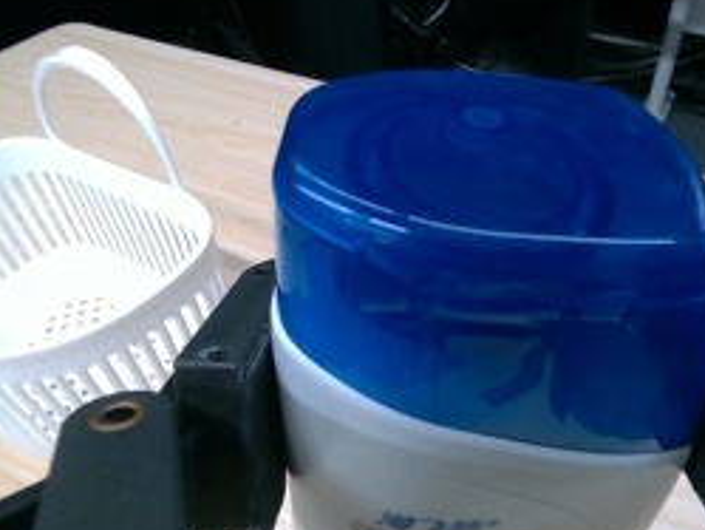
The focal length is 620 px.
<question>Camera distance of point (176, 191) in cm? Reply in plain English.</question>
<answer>About 27.9 cm.</answer>
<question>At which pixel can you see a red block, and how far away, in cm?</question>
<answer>There isn't a red block in this view.</answer>
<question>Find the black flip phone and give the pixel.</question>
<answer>I'd need a view that shows the black flip phone, and this one doesn't.</answer>
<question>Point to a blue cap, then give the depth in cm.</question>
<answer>(499, 245), 5.9 cm</answer>
